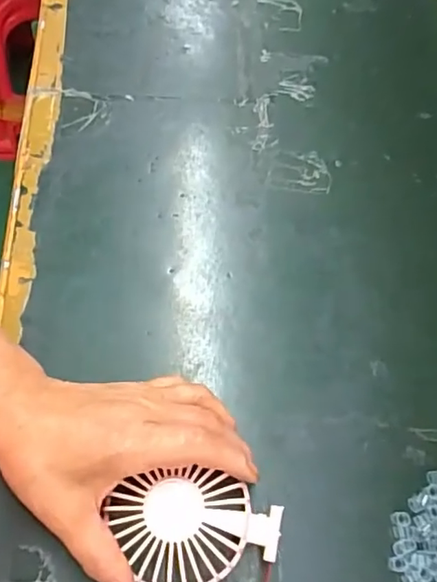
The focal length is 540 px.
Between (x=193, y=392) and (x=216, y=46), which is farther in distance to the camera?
(x=216, y=46)

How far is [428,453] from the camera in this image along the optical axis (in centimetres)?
36.5

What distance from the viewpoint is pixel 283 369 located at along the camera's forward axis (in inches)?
15.04

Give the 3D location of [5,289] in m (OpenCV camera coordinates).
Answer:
(-0.158, -0.001, 0.394)

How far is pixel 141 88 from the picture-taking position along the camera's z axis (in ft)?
1.562

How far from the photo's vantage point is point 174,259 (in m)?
0.414

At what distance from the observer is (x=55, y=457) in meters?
0.288

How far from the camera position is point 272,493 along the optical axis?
353mm

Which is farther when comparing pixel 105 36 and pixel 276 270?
pixel 105 36

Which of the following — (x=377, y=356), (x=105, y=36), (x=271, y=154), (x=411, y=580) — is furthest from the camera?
(x=105, y=36)

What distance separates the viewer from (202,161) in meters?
0.451

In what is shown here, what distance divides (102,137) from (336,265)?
0.732 feet

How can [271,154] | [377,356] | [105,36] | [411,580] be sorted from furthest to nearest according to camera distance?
[105,36], [271,154], [377,356], [411,580]

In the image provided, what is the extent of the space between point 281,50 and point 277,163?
12.9 centimetres

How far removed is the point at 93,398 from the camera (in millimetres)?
313

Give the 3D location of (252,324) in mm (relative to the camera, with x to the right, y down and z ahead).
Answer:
(24, 24, 394)

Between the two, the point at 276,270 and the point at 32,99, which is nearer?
the point at 276,270

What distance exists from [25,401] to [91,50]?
0.347 meters

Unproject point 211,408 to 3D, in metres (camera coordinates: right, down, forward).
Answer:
(-0.005, 0.072, 0.333)

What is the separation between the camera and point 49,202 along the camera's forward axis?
0.425 meters

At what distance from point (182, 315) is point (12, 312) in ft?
0.404

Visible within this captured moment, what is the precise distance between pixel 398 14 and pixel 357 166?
0.619ft

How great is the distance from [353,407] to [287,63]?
0.317 meters
